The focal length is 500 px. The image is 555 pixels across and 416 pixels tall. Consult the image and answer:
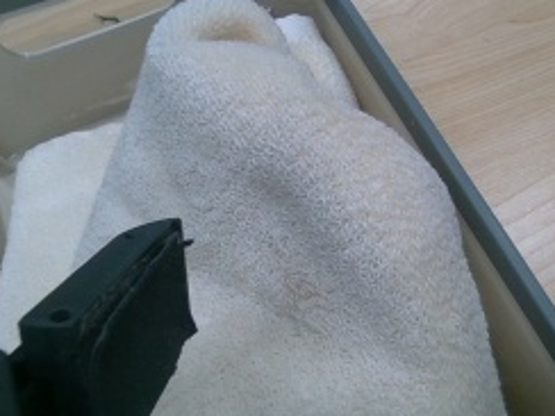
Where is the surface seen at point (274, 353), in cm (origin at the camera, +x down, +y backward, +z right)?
(3.6, -12.2, -0.1)

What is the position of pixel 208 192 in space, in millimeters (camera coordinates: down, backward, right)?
(-4, -138, -19)

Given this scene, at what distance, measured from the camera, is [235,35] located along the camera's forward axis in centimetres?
15.7

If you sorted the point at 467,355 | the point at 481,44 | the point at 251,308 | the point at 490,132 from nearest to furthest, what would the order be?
the point at 467,355, the point at 251,308, the point at 490,132, the point at 481,44

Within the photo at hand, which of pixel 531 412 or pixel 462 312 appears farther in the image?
pixel 531 412

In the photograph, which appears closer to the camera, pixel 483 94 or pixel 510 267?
pixel 510 267

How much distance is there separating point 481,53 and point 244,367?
250 mm

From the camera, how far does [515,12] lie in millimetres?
298

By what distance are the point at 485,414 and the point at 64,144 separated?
213mm

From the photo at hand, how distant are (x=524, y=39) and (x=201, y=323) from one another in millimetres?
267

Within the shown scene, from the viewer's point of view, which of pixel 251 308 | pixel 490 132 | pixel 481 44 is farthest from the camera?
pixel 481 44

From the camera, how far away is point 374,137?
0.120m

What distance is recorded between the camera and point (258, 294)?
133 mm

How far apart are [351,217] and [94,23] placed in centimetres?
27.5

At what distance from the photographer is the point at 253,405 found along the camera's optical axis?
11.5 cm

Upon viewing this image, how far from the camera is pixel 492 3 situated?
0.303m

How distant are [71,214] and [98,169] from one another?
24 mm

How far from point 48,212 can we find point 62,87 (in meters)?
0.075

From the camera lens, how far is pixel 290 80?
0.128 m

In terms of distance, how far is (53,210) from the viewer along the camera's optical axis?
0.731ft

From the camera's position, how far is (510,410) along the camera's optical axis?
15.7 cm

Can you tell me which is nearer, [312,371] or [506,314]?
[312,371]

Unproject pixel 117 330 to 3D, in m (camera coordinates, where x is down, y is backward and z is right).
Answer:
(0.018, -0.074, -0.023)
